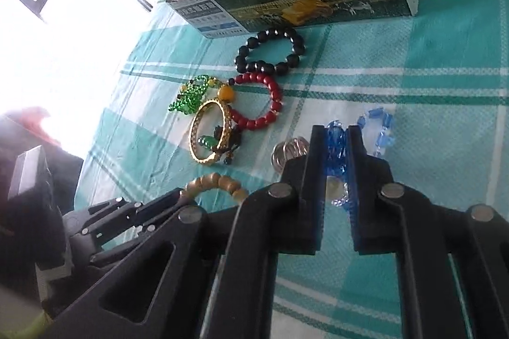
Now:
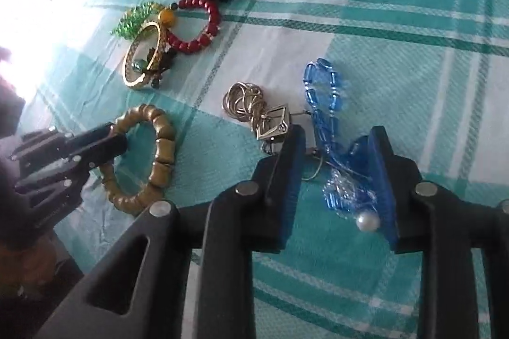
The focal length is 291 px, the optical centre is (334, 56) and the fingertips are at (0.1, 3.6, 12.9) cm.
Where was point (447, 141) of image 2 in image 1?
[504, 198]
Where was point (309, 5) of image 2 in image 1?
[367, 76]
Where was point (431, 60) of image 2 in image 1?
[486, 121]
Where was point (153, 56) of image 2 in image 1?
[221, 135]
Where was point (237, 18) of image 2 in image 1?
[298, 93]
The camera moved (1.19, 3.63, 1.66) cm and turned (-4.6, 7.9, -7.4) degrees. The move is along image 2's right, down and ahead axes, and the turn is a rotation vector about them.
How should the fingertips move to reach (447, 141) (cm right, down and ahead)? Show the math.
In image 1: (504, 198)
Lens distortion: too large to triangulate
Depth ≈ 13.9 cm
Right of the camera ≈ 5.9 cm
Down from the camera ≈ 4.5 cm
From the fingertips = (right, down, depth) − fingertips = (5.9, 4.5, 13.9) − (0.1, 3.6, 12.9) = (5.8, 0.9, 1.0) cm
If I closed now, would that point be between the fingertips? no
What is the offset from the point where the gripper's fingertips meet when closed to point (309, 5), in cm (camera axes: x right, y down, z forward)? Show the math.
In image 1: (367, 76)
Lens distortion: small
With the camera's turn undone = (367, 76) rotated by (4.6, -7.9, 7.4) degrees = (325, 54)
Disparity in y = 54 − 5 = 49 px
Pixels from centre = 54 − 56 = -2 px
Depth = (focal length × move down − pixels from centre × move ahead) / disparity = (291 × 3.63 − (-2) × 1.66) / 49 = (1056.33 − (-3.32)) / 49 = 1059.65 / 49 = 21.6 cm
Right of the camera = (x − centre x) × depth / focal length = (309 − 334) × 21.6 / 291 = -1.9 cm
Down from the camera = (y − centre y) × depth / focal length = (5 − 56) × 21.6 / 291 = -3.8 cm
From the fingertips = (right, down, depth) − fingertips = (-1.9, -3.8, 21.6) − (0.1, 3.6, 12.9) = (-2.0, -7.4, 8.7) cm
If I closed now, would that point be between the fingertips? no
